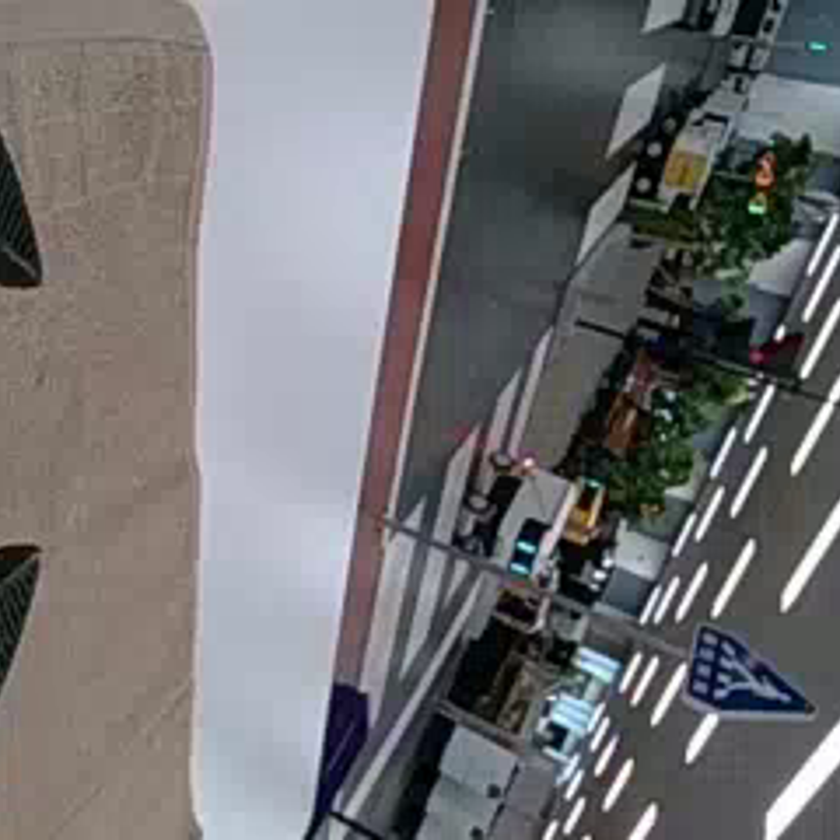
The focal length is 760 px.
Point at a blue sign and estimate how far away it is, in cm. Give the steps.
Pixel: (740, 691)
Edge pixels: (690, 666), (793, 687)
Apparent size = √((793 − 690)² + (687 − 666)²) = 105 px
True size ≈ 42.1 cm
Depth = focal length × true size / apparent size = 760 × 42.1 / 105 = 304.7 cm
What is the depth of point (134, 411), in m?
0.353
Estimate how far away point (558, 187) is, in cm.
484.1
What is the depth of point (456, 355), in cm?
405.3
